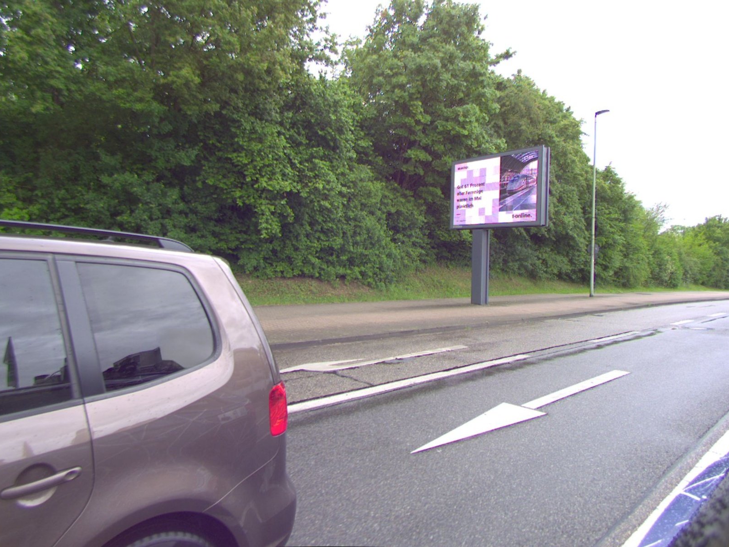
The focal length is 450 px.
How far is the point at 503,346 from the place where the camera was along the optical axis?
31.1 ft

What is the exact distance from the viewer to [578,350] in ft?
29.5

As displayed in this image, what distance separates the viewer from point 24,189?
14159 millimetres

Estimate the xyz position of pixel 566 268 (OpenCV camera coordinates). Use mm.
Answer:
(13910, -332, 32393)

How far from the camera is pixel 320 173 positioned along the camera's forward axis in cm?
1610

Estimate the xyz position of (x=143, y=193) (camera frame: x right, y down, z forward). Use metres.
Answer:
(-6.69, -2.33, 13.21)

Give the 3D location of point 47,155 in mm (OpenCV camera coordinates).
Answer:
(-10302, -3674, 13936)

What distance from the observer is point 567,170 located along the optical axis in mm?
30281

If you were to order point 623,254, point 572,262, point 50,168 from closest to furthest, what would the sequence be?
point 50,168 < point 572,262 < point 623,254

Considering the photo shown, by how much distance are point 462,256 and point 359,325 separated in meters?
18.0

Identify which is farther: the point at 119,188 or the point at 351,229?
the point at 351,229

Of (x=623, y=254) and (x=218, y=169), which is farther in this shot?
(x=623, y=254)

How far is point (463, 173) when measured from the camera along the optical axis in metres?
18.9

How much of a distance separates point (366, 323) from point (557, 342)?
4.32 m

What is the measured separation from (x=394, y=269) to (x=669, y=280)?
3913cm

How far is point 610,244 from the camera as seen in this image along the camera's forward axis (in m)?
36.5

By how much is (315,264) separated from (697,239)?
5931 cm

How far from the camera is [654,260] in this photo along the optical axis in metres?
44.5

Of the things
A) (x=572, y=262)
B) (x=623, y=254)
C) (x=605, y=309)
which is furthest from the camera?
(x=623, y=254)

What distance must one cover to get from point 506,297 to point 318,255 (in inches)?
367

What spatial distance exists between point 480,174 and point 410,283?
664cm

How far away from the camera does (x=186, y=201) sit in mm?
15350

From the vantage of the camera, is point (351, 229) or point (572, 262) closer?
point (351, 229)
